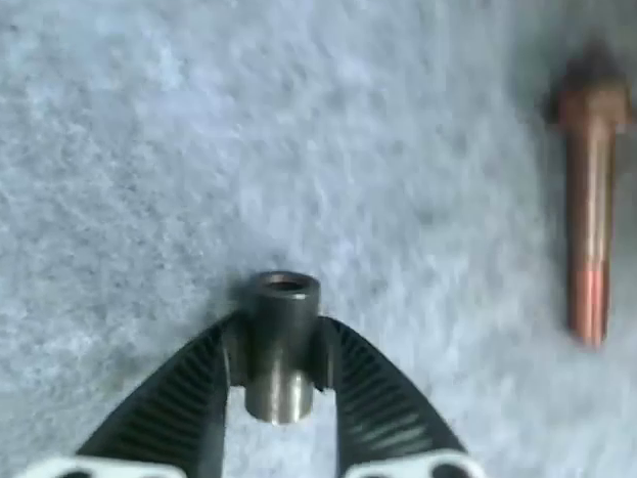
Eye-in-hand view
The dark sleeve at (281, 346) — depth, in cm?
10.8 centimetres

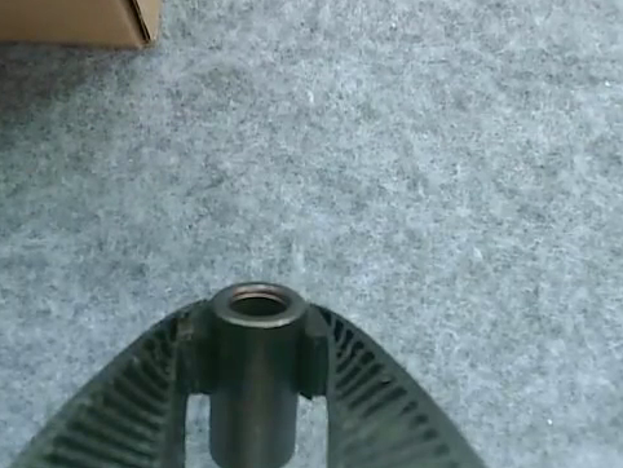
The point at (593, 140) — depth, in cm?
16.3 centimetres

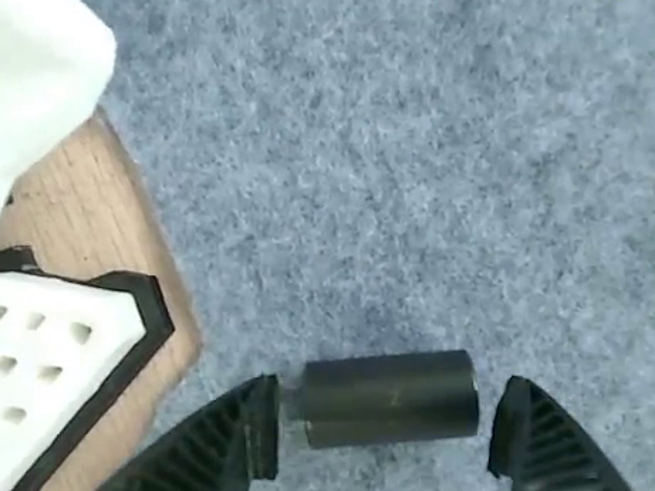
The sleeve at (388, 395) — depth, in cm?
12.4 centimetres

